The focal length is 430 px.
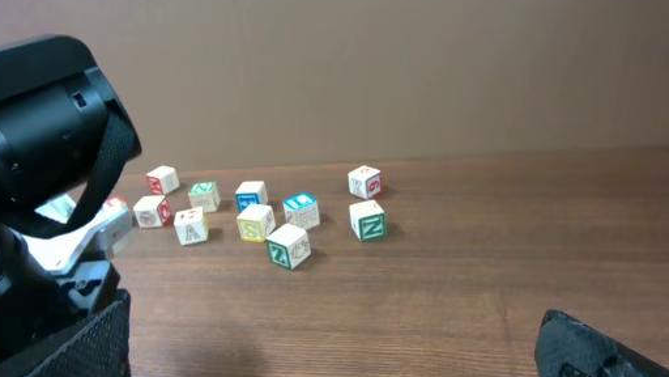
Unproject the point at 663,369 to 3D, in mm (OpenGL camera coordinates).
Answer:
(52, -29, -68)

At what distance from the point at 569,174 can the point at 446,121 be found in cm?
17.2

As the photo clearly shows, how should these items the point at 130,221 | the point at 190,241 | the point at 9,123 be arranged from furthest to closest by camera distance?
the point at 130,221 → the point at 190,241 → the point at 9,123

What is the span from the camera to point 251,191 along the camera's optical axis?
522mm

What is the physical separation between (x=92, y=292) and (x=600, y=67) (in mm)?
608

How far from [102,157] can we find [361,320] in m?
0.238

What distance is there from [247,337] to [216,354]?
27 millimetres

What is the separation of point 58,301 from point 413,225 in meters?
0.339

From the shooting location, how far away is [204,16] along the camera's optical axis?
0.574m

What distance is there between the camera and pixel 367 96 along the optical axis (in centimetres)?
59.8

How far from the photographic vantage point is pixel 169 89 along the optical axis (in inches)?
24.86

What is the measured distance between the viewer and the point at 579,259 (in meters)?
0.387

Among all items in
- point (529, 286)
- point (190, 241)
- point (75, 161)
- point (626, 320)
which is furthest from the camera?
point (190, 241)

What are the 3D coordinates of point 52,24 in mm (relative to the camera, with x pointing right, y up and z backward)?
(-413, 240, -606)

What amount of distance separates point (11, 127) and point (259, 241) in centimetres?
32.0

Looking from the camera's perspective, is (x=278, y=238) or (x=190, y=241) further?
(x=190, y=241)

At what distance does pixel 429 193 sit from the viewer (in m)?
0.529

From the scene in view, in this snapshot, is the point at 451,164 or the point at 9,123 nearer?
the point at 9,123

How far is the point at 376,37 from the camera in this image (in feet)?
1.835

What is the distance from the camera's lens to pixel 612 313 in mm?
328

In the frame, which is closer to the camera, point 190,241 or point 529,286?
point 529,286

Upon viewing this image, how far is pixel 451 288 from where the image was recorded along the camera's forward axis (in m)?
0.373

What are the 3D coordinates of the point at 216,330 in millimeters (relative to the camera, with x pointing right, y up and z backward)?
(-99, -119, -359)
